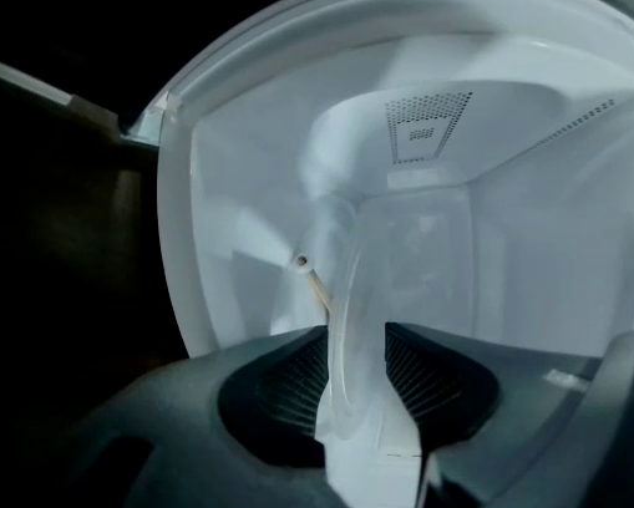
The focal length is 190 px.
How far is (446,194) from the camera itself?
0.23 m

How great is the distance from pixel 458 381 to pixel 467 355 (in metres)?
0.01

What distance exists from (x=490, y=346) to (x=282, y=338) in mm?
86

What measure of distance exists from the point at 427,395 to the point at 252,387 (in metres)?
0.07

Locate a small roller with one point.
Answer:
[303,262]

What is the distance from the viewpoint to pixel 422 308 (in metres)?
0.25

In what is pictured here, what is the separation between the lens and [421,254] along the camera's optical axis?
246 mm

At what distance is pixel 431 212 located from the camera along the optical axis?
0.24 meters

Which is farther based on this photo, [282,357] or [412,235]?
[412,235]

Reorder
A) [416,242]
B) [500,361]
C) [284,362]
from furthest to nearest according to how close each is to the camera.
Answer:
[416,242]
[284,362]
[500,361]

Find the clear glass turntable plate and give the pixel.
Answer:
(348, 294)

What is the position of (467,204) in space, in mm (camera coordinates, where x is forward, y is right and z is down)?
(215, 218, -70)

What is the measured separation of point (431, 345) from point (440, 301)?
22.6 centimetres

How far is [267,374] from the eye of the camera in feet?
0.18

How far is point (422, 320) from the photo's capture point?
0.25 meters

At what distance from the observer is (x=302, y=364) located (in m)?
0.08

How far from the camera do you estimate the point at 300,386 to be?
77mm

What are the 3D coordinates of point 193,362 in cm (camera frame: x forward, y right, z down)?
(6.0, -4.5, 3.9)

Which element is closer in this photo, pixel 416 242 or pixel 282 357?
pixel 282 357
